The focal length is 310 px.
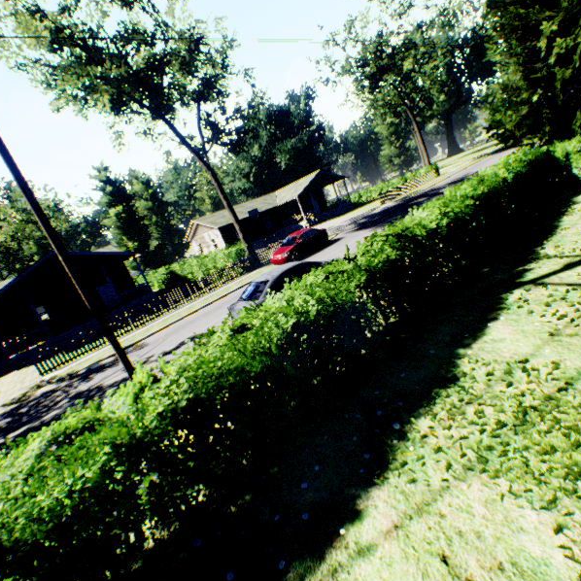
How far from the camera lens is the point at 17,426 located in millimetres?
10818

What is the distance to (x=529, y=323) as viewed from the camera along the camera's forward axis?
5409 mm

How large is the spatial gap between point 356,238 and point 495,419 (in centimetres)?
1761

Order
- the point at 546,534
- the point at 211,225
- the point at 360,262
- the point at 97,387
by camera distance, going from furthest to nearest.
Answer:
the point at 211,225, the point at 97,387, the point at 360,262, the point at 546,534

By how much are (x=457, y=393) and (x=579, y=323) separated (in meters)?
2.39

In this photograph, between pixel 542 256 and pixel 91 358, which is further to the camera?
pixel 91 358

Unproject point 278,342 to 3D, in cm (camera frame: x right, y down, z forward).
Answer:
(-18, 77, 464)

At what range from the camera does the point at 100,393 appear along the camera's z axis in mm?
10758

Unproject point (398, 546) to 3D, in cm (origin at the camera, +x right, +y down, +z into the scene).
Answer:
(106, 249, 301)

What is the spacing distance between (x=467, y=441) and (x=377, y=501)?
4.36 feet

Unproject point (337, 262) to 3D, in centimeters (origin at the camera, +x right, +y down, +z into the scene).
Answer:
(99, -59, 650)

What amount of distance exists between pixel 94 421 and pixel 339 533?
3.16 m

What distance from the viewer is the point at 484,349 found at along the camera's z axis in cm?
523

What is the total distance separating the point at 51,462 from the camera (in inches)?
121

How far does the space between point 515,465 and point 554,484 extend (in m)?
0.33

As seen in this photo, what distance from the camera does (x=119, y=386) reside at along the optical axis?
1070cm

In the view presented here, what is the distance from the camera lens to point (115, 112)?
74.7ft

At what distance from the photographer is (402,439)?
13.6ft

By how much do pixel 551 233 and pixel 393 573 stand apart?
31.5ft

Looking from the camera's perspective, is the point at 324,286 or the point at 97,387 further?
the point at 97,387

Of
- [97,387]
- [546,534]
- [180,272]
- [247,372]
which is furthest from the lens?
[180,272]

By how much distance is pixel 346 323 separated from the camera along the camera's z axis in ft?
16.9

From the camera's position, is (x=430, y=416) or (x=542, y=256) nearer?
(x=430, y=416)
